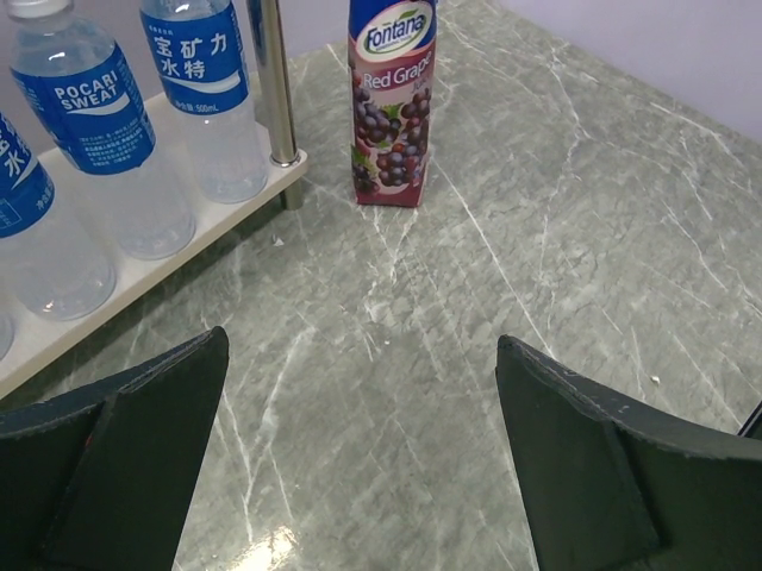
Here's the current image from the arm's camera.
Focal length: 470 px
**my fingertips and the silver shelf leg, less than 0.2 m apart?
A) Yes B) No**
B

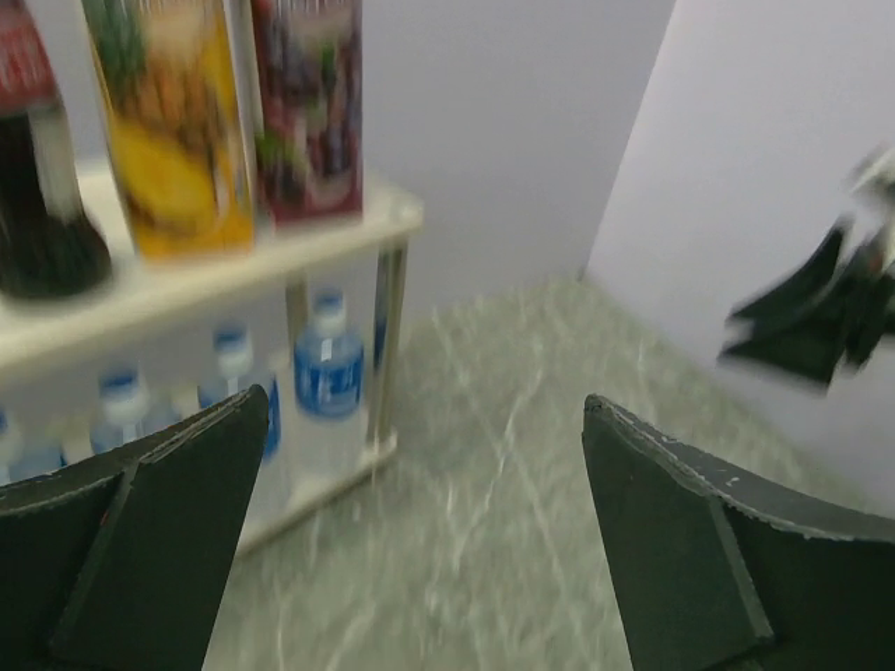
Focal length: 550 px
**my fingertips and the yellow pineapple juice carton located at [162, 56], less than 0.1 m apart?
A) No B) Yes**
A

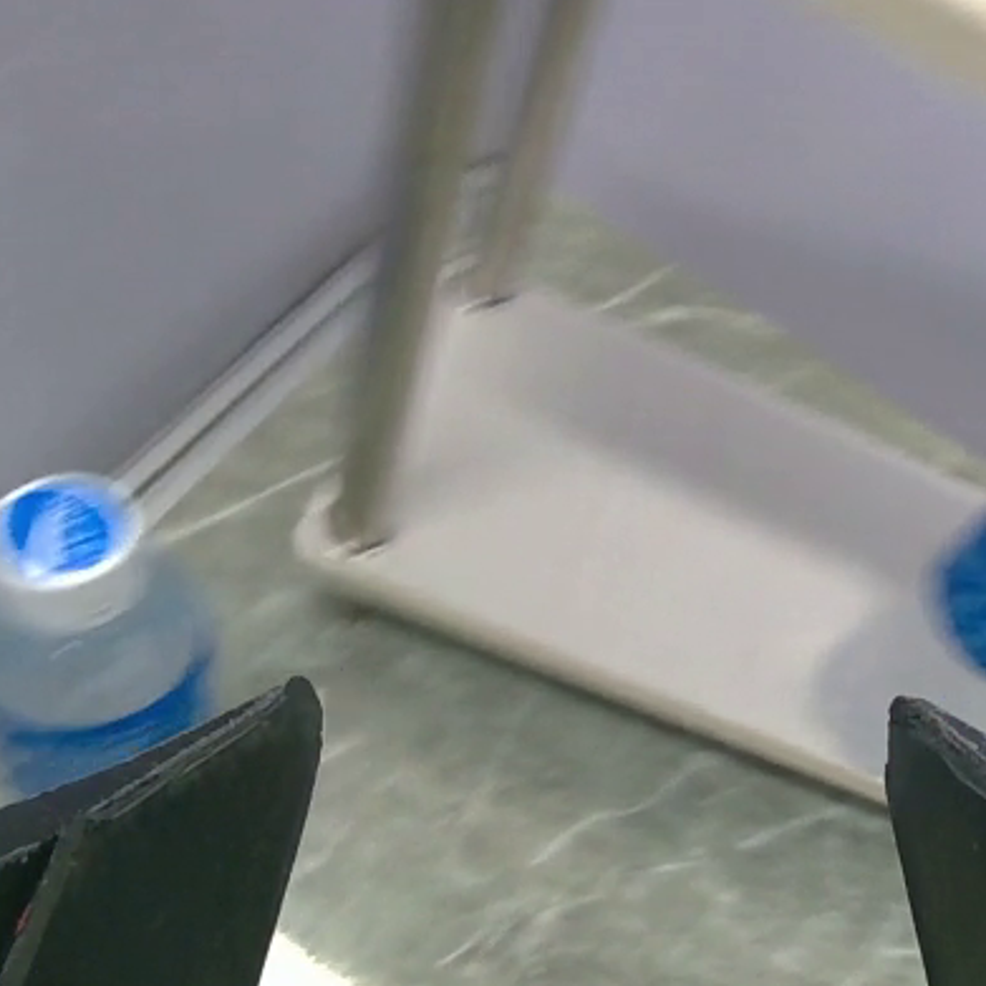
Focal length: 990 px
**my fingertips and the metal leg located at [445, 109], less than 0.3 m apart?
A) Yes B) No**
A

